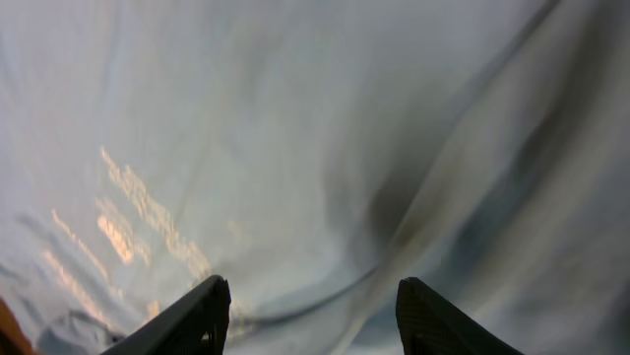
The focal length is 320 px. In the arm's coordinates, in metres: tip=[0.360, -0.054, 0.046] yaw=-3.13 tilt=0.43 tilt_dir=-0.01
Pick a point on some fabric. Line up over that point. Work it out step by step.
Fabric: at (316, 149)
Spot straight below the gripper: (365, 209)
Gap right in the image ≈ -0.024 m
Gap up in the image ≈ 0.024 m
Image right, in the arm's axes = (cos(yaw), sin(yaw)) = (cos(-3.13), sin(-3.13)) = (-1.000, -0.012)
Image up, in the arm's axes = (-sin(yaw), cos(yaw)) = (0.012, -1.000)
Move = gap right × image right + gap up × image up = -0.024 × (-1.000, -0.012) + 0.024 × (0.012, -1.000) = (0.024, -0.024) m
Target = tip + move = (0.360, -0.054) + (0.024, -0.024) = (0.384, -0.078) m
Length of the move = √(0.024² + (-0.024)²) = 0.034 m
Already lined up (within 0.02 m)? 0.034 ≥ 0.02, so no
